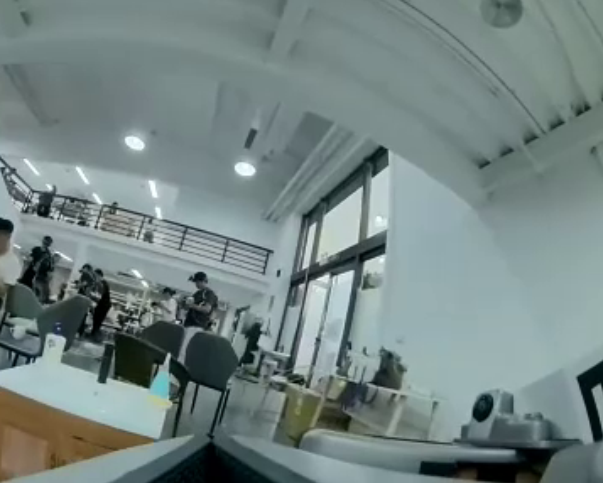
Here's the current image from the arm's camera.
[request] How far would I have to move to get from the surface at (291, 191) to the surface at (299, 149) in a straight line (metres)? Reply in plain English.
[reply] The straight-line distance between the surface at (291, 191) and the surface at (299, 149) is 1.0 m.
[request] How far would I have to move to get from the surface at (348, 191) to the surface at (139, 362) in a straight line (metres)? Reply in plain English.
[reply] The straight-line distance between the surface at (348, 191) and the surface at (139, 362) is 5.1 m.
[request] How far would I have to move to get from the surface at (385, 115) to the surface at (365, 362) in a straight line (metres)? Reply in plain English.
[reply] The straight-line distance between the surface at (385, 115) and the surface at (365, 362) is 1.7 m.
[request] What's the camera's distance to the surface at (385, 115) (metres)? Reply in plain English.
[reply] The surface at (385, 115) appears at a camera distance of 1.8 m.
